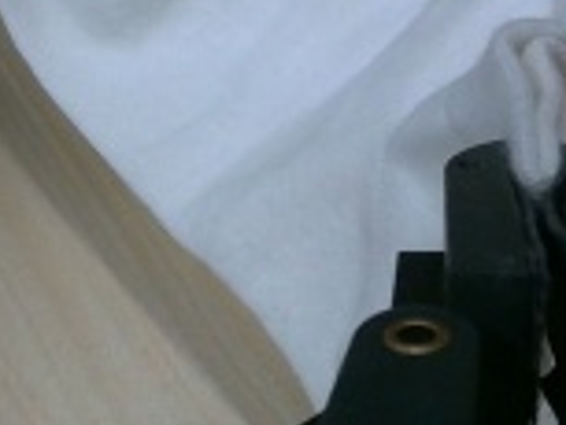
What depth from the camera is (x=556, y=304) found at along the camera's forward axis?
0.083m

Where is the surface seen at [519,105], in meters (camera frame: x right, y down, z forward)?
(0.031, -0.014, 0.100)

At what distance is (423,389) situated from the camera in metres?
0.063

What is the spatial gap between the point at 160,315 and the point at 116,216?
0.032m

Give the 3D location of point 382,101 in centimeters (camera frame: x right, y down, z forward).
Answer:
(2.0, -2.2, 15.5)

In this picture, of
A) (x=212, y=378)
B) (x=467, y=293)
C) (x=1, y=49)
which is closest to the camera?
(x=467, y=293)

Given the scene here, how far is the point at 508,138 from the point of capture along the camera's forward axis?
10.1cm

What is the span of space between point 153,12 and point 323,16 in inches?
1.53

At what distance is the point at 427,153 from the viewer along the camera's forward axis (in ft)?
0.416

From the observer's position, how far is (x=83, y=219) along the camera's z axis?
21.6cm

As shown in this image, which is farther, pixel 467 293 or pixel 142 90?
pixel 142 90

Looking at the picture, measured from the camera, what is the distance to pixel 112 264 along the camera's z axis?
0.677 feet

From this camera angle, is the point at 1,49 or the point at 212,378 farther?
the point at 1,49

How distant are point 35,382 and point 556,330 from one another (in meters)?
0.143

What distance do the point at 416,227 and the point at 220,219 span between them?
0.053m

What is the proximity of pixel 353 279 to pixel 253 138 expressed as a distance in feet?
0.160

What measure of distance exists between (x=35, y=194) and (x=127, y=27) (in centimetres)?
5.8

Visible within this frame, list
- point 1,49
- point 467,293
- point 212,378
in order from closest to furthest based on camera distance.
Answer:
1. point 467,293
2. point 212,378
3. point 1,49

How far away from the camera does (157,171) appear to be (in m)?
0.180

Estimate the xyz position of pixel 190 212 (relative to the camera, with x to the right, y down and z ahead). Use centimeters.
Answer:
(-1.8, 0.0, 17.1)

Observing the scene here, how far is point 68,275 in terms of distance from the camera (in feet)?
0.686

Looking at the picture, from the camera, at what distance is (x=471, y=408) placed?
0.199 feet
